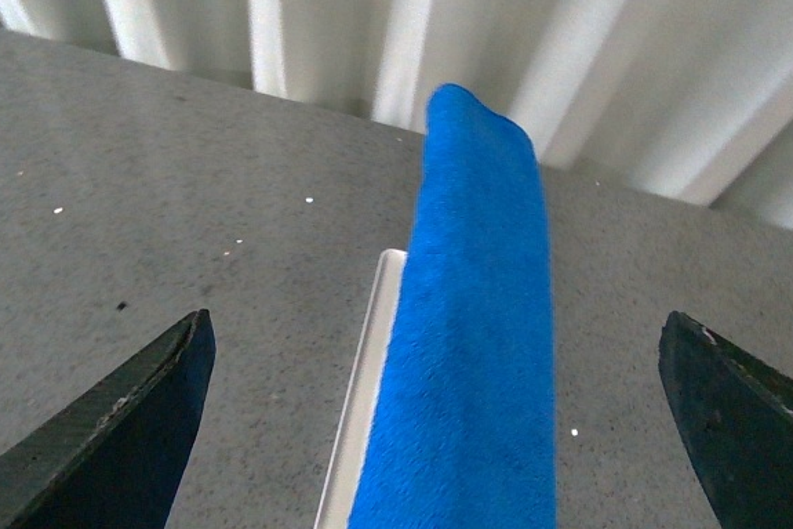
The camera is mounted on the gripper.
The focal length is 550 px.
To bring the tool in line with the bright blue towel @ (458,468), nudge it right.
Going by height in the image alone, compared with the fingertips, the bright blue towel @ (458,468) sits lower.
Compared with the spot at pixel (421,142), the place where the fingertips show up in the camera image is lower.
